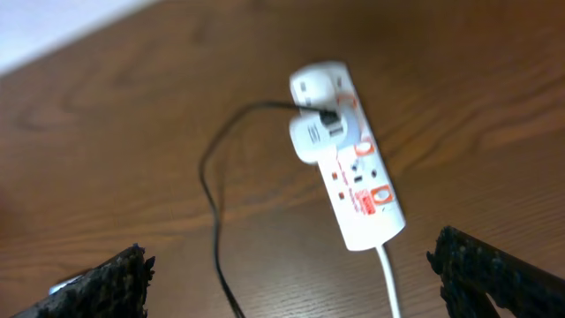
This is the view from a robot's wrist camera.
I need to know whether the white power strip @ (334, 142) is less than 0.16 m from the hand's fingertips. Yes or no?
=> No.
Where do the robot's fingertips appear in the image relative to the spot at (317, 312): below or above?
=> Above.
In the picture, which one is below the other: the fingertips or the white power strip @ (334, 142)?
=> The fingertips.
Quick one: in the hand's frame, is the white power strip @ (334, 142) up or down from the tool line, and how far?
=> 0.033 m down.
